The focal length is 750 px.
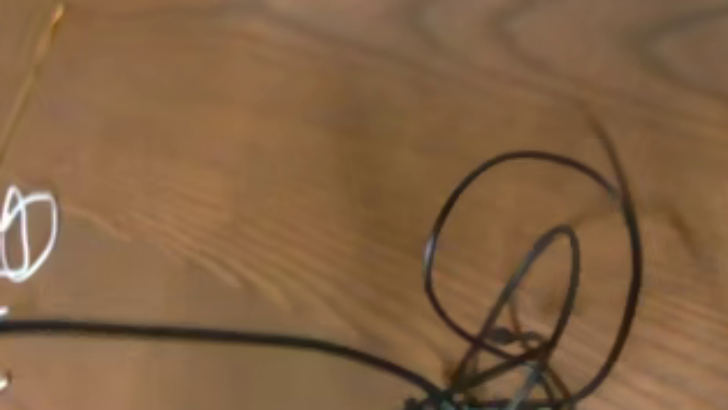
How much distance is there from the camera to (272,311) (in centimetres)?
60.6

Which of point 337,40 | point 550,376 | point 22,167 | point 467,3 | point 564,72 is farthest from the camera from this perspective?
point 22,167

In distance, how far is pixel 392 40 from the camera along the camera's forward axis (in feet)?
1.995

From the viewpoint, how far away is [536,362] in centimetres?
45.3

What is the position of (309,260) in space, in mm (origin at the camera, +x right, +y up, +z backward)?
(-39, -44, -597)

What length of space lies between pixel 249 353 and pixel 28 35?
0.534 meters

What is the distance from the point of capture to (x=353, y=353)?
0.543 m

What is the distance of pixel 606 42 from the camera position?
48.7 cm

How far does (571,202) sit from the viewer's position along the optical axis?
1.540 feet

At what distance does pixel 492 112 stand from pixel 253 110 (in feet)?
0.803

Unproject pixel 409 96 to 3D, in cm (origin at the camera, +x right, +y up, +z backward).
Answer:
(3.7, 8.2, -58.1)

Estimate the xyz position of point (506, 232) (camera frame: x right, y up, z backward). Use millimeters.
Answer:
(96, -18, -493)

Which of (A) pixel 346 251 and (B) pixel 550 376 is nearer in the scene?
(B) pixel 550 376

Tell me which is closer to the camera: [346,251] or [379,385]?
[379,385]

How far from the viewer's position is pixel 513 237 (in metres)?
0.488

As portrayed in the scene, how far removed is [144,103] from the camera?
795mm

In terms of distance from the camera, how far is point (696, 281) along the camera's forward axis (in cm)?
40.5

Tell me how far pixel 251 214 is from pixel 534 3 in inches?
11.33

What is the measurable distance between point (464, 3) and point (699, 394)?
0.334 meters

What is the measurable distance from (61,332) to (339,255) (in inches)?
13.46

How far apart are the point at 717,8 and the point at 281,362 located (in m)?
0.395

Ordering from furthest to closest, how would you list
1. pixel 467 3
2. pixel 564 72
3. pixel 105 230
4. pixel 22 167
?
1. pixel 22 167
2. pixel 105 230
3. pixel 467 3
4. pixel 564 72

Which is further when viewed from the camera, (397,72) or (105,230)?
(105,230)
